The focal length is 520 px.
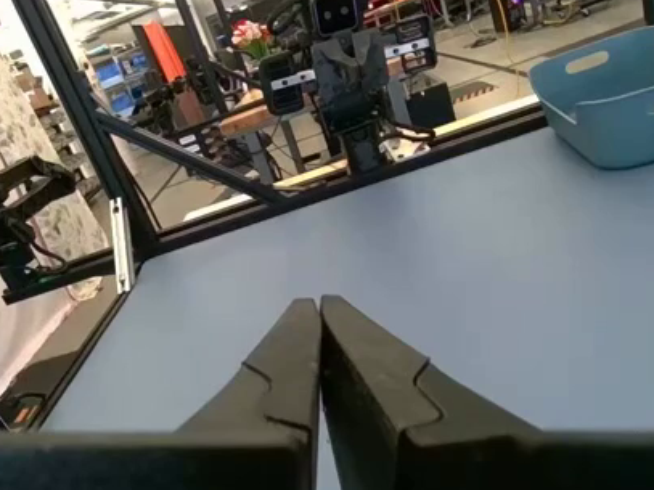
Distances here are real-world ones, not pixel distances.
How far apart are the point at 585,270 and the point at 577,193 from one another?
0.448ft

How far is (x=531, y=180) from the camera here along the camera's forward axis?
23.13 inches

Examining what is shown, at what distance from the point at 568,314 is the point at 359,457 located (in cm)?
34.6

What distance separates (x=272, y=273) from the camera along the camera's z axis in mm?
593

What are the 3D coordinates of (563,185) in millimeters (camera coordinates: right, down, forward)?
(236, -60, 558)

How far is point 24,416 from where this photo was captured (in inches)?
18.56

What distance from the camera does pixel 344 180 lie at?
29.08 inches

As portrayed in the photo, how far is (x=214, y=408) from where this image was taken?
2.40 inches

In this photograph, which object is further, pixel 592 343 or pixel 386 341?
pixel 592 343

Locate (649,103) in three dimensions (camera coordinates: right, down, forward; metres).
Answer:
(0.287, -0.128, 0.502)

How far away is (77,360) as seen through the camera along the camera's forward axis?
553 mm

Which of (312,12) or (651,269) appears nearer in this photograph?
(651,269)

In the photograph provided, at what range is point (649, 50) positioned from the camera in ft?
2.122

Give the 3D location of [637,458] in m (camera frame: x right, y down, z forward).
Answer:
(0.020, 0.014, 0.037)

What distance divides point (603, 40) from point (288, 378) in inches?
29.01

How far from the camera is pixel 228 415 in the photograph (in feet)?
0.197

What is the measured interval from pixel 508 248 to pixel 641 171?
164mm

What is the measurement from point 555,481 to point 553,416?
0.302 meters

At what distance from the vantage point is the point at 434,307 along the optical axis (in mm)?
439

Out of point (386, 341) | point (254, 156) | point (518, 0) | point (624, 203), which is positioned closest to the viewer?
point (386, 341)

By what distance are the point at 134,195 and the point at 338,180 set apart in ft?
1.015

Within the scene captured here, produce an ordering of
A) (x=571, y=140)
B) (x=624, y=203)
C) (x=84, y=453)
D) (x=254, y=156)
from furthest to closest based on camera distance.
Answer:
(x=254, y=156) > (x=571, y=140) > (x=624, y=203) > (x=84, y=453)
